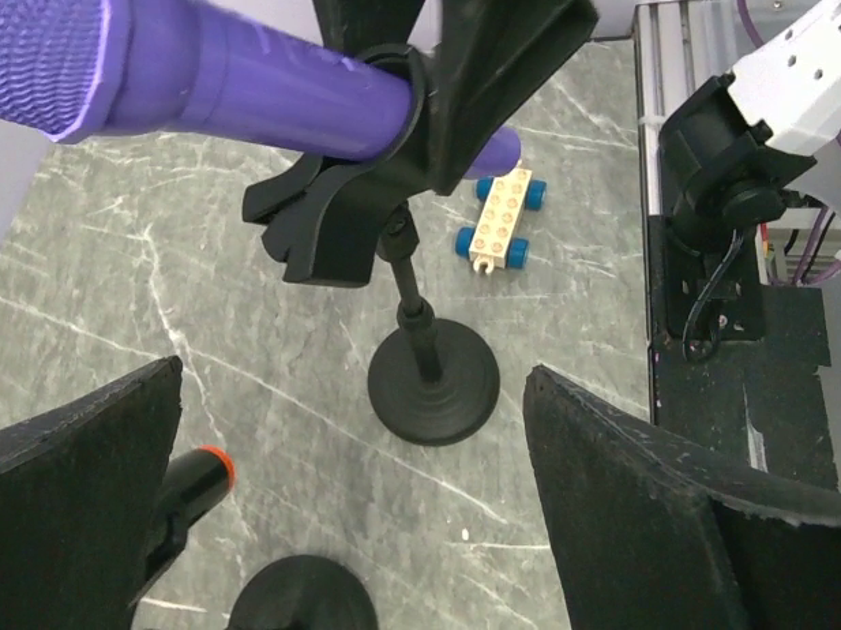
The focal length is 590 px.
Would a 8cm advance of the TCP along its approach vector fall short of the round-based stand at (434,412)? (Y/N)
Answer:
Y.
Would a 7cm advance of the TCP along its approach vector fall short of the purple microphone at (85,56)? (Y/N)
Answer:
N.
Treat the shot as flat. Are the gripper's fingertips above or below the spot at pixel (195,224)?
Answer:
Below.
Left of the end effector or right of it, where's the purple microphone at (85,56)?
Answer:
left
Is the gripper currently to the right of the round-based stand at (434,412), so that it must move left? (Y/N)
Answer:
N.
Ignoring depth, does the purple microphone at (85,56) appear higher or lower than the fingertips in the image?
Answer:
Higher.
